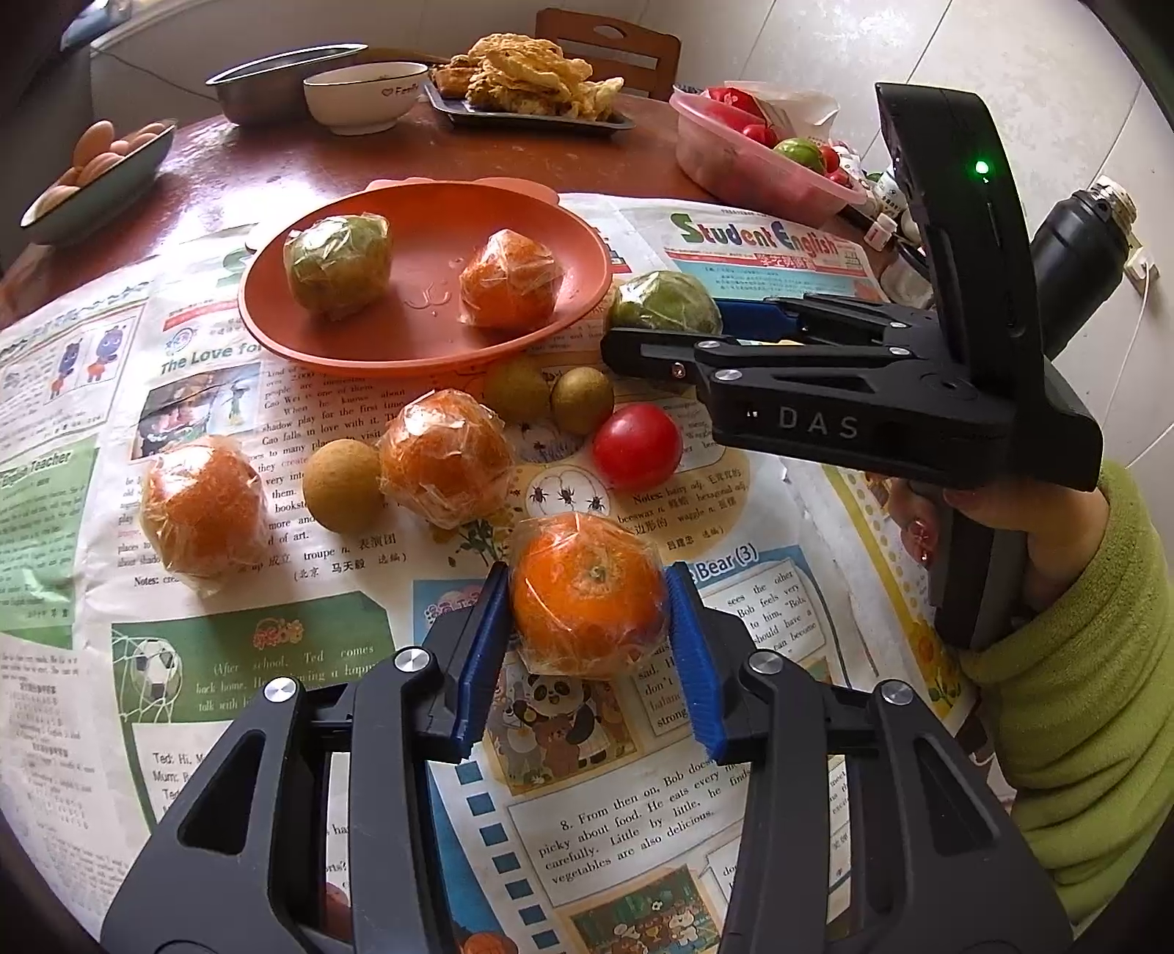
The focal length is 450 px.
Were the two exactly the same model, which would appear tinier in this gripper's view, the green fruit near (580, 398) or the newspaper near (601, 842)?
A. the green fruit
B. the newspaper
A
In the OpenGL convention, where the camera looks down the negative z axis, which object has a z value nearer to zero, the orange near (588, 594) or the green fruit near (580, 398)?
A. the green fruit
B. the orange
B
